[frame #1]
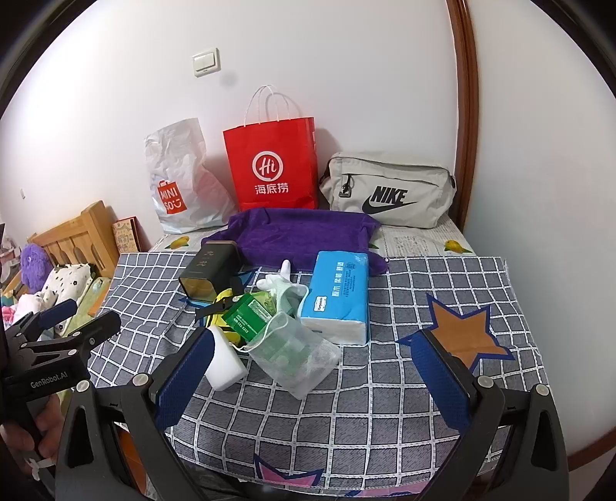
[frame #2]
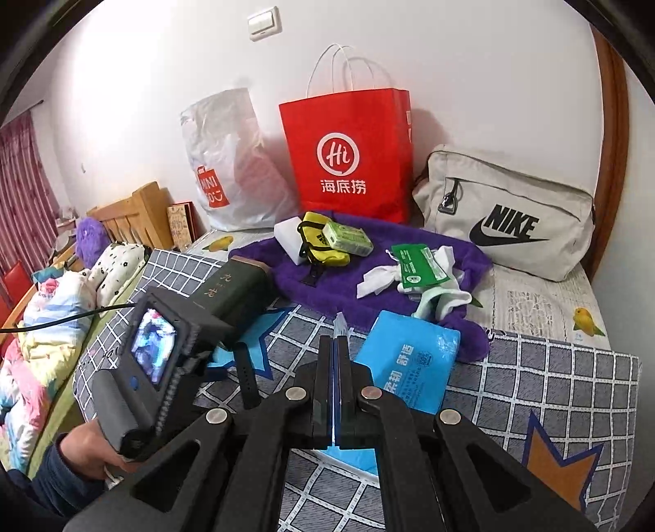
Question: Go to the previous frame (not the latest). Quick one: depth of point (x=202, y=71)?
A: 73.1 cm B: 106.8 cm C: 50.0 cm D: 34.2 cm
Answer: C

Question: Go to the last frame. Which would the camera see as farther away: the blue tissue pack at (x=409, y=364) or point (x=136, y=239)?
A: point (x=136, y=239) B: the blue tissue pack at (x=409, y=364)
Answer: A

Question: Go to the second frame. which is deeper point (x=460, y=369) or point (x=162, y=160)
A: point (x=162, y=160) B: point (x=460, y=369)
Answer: A

